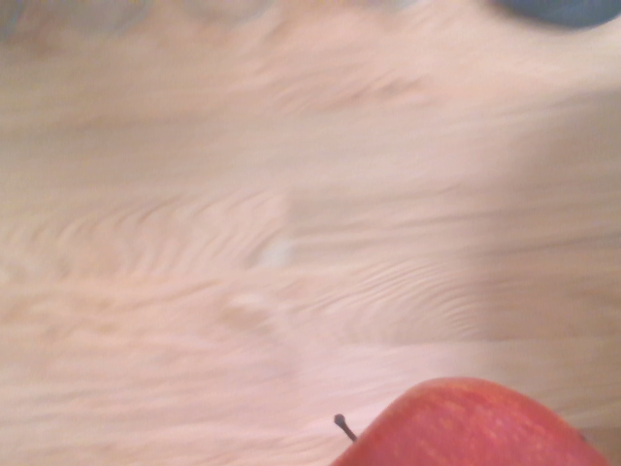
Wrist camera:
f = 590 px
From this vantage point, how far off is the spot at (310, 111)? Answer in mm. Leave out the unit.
351
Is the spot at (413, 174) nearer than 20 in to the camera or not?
Yes.
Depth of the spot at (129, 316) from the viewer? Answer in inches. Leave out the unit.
13.6
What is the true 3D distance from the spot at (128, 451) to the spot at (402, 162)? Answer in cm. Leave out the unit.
23.0
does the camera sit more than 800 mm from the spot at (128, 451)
No.
